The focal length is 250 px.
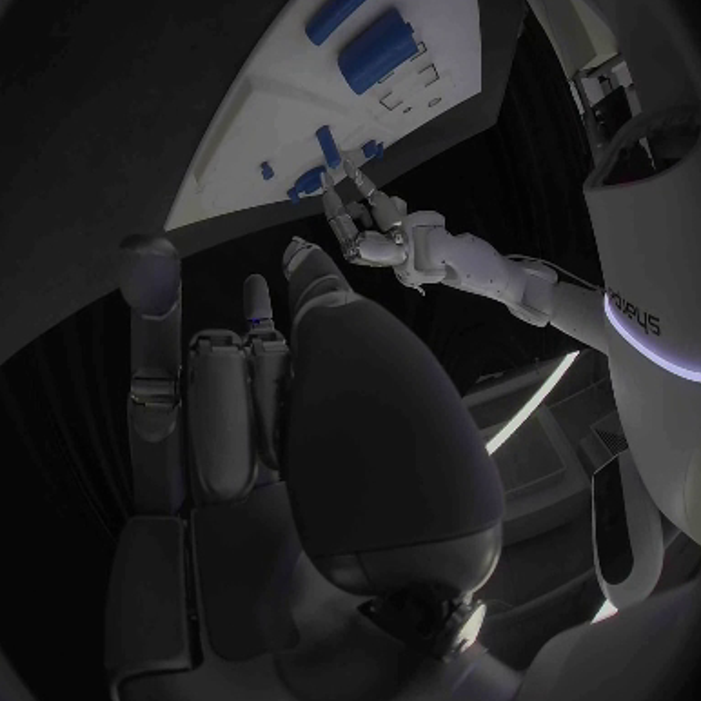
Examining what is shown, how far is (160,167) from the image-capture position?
146 millimetres

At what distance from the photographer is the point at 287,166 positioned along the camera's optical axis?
0.902ft

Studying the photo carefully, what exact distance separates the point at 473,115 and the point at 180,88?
600mm

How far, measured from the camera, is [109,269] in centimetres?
21.5

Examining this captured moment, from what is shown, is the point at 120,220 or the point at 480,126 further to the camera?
the point at 480,126

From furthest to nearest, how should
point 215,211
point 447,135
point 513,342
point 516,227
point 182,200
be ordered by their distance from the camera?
point 513,342 → point 516,227 → point 447,135 → point 215,211 → point 182,200

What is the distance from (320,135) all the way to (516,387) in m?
3.625

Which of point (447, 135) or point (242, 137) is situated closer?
point (242, 137)

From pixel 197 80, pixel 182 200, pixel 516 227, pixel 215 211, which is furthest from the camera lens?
pixel 516 227

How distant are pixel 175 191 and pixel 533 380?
3.887m

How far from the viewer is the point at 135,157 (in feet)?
0.374

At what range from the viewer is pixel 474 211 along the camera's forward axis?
1.080 metres

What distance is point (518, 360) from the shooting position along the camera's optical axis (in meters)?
1.460

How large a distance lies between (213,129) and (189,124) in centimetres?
2.1

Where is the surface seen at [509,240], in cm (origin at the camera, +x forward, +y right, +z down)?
(117.0, 90.1, -46.9)

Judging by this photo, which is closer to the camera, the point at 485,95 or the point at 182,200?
the point at 182,200

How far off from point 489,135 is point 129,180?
4.895 ft

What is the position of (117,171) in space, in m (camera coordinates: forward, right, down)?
(0.110, -0.175, -0.110)

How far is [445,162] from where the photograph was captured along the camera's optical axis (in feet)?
3.185

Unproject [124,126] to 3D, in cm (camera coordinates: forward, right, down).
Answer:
(8.5, -14.0, -11.6)

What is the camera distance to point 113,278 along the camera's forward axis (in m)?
0.243

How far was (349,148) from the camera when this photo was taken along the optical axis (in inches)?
12.83
